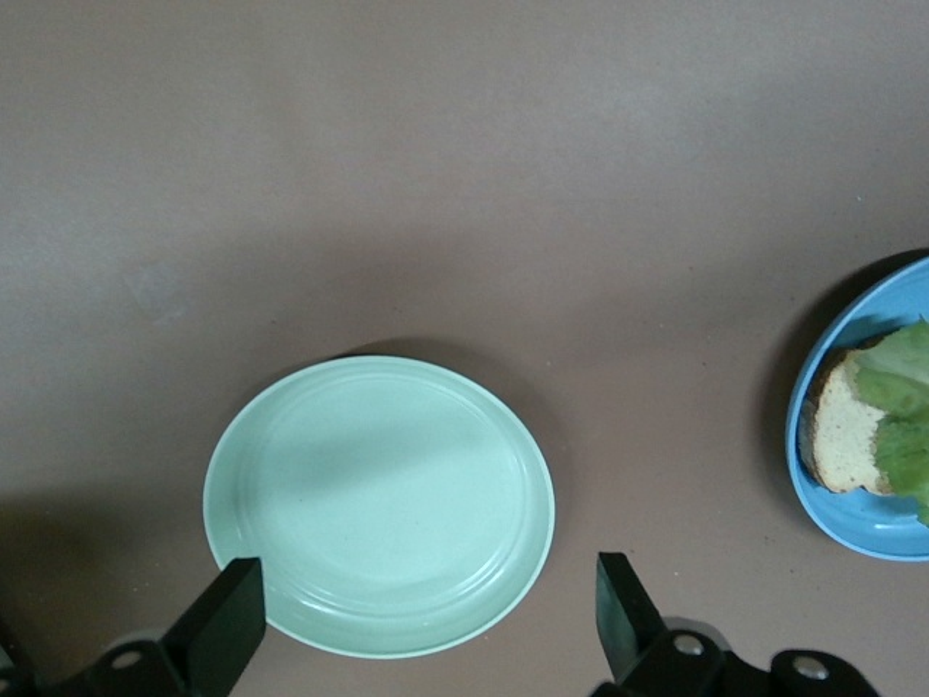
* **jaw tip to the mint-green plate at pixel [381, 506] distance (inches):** 7.3
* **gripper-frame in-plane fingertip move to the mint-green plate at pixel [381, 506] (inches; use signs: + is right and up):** -1.7, -1.8
